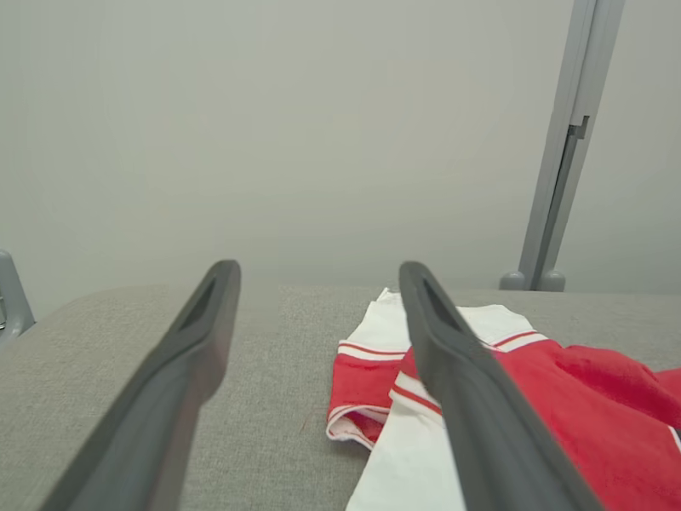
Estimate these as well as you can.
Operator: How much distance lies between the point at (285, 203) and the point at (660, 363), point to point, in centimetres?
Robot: Estimated: 53 centimetres.
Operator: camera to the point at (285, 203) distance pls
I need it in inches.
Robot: 27 inches from the camera.
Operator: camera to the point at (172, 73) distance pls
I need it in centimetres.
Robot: Roughly 62 centimetres.
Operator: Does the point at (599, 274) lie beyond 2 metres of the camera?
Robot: Nope.
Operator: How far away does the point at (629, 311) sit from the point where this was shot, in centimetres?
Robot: The camera is 39 centimetres from the point at (629, 311).
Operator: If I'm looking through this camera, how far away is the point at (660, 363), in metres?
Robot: It's 0.32 metres away.
